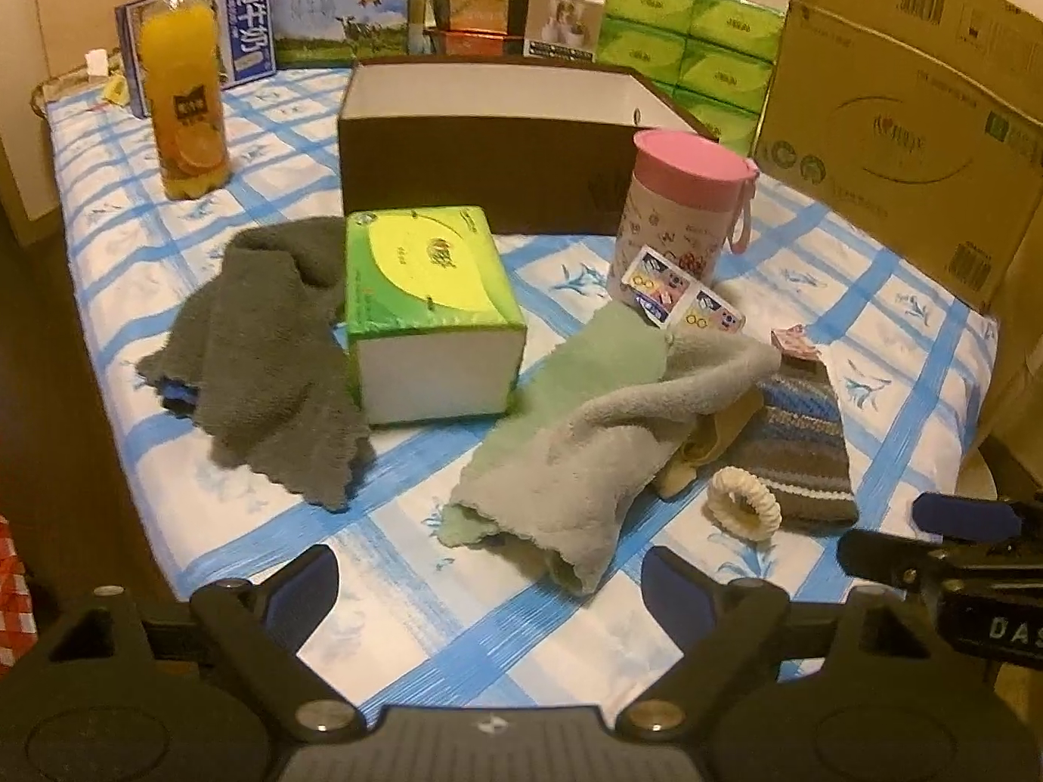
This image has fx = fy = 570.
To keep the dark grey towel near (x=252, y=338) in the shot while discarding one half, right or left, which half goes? Right.
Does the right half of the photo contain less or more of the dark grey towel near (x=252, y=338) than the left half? Less.
